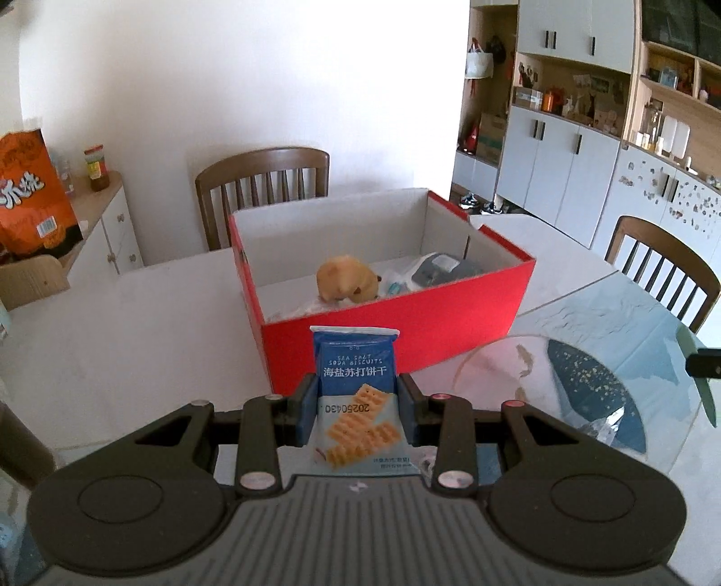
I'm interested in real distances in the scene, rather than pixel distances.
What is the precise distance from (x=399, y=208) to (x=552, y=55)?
92.61 inches

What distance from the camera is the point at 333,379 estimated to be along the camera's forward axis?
14.4 cm

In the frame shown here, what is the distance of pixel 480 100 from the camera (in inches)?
100.63

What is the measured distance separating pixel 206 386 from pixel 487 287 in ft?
0.934

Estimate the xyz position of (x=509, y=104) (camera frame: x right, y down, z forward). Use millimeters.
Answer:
(1195, -1534, 2121)

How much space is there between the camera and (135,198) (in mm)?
890

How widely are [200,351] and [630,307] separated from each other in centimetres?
64.7

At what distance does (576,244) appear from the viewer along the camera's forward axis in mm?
609

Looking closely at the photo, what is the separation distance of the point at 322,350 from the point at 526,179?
2.662 meters

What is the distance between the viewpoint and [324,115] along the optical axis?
101.4 cm

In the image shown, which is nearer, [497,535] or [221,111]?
[497,535]

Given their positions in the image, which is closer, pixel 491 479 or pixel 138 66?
pixel 491 479

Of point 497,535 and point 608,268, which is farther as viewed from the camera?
point 608,268

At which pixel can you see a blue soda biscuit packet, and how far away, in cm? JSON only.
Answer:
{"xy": [356, 388], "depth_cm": 14.2}

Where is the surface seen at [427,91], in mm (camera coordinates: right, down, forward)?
(271, -803, 1095)

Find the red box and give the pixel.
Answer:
[406,325]

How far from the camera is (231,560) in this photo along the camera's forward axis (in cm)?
3.8

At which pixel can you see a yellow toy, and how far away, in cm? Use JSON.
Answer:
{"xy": [345, 285], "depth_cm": 33.0}

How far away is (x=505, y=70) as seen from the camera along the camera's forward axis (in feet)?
7.341

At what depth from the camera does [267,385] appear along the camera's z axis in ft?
1.014
